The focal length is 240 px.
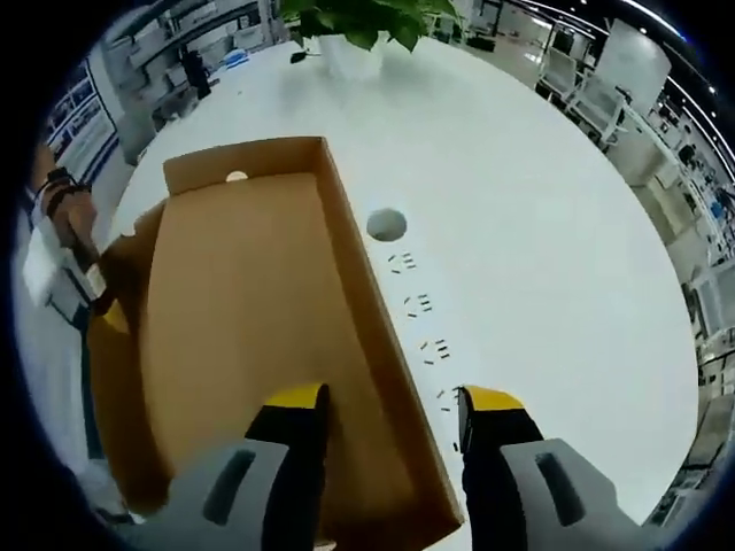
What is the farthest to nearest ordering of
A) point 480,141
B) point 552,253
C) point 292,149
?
point 480,141 > point 552,253 > point 292,149

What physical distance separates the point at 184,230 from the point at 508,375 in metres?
0.290

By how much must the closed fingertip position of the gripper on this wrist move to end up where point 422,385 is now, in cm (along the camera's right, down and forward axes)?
(1.9, 2.9, 4.9)

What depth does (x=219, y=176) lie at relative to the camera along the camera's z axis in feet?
0.519

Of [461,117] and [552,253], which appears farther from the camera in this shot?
[461,117]

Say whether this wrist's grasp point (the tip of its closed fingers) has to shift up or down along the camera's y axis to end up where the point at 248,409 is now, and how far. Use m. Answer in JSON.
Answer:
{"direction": "down", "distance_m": 0.019}

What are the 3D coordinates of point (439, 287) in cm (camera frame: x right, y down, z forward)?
(4.8, 0.8, 20.9)

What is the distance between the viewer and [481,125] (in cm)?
32.3

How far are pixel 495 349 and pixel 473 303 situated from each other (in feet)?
0.149

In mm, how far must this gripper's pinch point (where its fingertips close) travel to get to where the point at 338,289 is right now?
68

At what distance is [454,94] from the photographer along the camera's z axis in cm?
37.5

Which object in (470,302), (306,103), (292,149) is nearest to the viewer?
(292,149)

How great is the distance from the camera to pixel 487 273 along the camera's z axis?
215 mm

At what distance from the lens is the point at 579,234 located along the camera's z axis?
237 mm

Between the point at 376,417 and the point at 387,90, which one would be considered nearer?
the point at 376,417

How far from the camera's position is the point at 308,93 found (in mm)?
382

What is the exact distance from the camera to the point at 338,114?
1.088 ft

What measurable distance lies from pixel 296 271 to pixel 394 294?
0.088 metres

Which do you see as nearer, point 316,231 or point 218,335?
point 218,335

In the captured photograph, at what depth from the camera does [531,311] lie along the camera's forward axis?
19.9cm

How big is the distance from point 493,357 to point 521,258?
0.353 feet

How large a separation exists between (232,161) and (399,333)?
0.202m

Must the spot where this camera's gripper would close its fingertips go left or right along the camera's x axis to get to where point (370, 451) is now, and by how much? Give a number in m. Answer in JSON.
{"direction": "left", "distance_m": 0.019}

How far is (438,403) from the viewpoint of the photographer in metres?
0.170

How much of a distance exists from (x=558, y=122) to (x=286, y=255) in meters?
0.647

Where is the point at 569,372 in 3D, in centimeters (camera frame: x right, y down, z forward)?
(18.1, 9.2, 17.3)

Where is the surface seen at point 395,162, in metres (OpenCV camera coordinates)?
(0.014, -0.144, 0.274)
